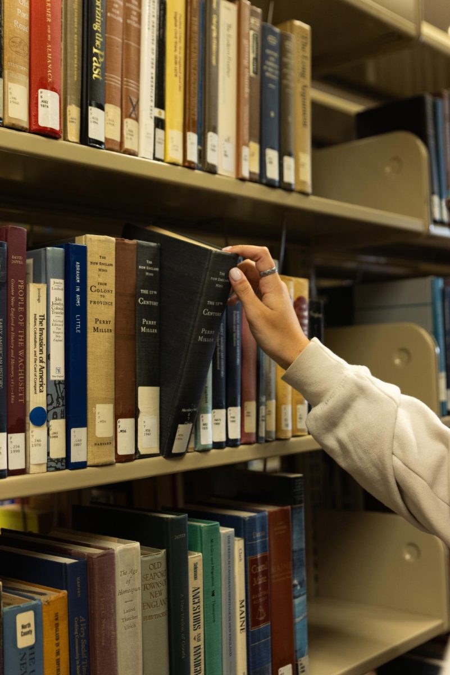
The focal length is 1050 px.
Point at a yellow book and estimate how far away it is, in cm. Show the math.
Location: (301, 101)
Opposite edges: (298, 21), (307, 193)
Span in pixels = sqrt((307 - 298)^2 + (193 - 21)^2) = 172 px
Physical span ≈ 22.1 cm
Distance from the camera = focal length * physical span / span in pixels = 1050 * 22.1 / 172 = 134.9 cm
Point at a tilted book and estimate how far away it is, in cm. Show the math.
Location: (186, 327)
Opposite edges: (178, 454), (188, 237)
Span in pixels = sqrt((188 - 178)^2 + (454 - 237)^2) = 217 px
Physical span ≈ 23.8 cm
Distance from the camera = focal length * physical span / span in pixels = 1050 * 23.8 / 217 = 115.2 cm
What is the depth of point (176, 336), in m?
1.158
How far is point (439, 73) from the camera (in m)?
1.796
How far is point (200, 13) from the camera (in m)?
1.213
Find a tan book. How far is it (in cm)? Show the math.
Location: (101, 347)
Opposite edges: (99, 236), (101, 463)
Span in pixels = sqrt((101 - 99)^2 + (463 - 236)^2) = 227 px
Physical span ≈ 23.8 cm
Distance from the camera = focal length * physical span / span in pixels = 1050 * 23.8 / 227 = 110.1 cm
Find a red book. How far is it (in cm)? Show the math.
Location: (249, 385)
Opposite edges: (243, 311), (249, 441)
Span in pixels = sqrt((249 - 243)^2 + (441 - 311)^2) = 130 px
Physical span ≈ 15.7 cm
Distance from the camera = focal length * physical span / span in pixels = 1050 * 15.7 / 130 = 126.8 cm
